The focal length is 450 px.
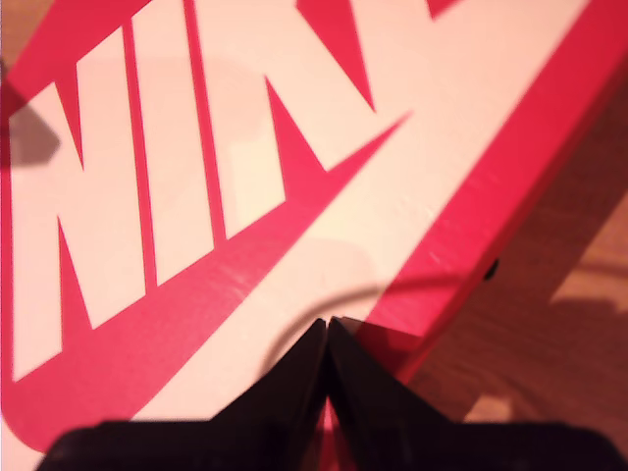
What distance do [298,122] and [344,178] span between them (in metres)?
0.03

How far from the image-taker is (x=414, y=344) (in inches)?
5.18

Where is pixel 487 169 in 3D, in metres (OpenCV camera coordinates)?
(0.050, -0.020, 0.134)

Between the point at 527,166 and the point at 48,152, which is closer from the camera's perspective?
the point at 527,166

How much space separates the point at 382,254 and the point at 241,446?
9.3 cm

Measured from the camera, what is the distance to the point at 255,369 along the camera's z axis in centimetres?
14.7

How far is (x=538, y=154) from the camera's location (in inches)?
5.13

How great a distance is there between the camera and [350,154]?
0.488 ft

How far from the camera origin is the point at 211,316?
0.16 meters

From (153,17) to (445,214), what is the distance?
14.7 cm

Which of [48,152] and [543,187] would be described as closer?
[543,187]

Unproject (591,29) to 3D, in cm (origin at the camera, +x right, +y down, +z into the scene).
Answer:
(8.0, -6.1, 13.1)

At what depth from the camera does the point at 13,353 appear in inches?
7.24

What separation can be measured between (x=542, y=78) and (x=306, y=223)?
84 millimetres

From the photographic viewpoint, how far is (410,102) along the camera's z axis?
145 mm

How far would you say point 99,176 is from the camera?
0.18 meters

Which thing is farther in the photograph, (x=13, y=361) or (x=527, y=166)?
(x=13, y=361)

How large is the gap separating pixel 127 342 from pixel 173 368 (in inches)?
0.88

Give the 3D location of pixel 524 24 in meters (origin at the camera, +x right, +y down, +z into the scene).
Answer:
(0.063, -0.065, 0.138)

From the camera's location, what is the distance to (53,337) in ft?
0.58
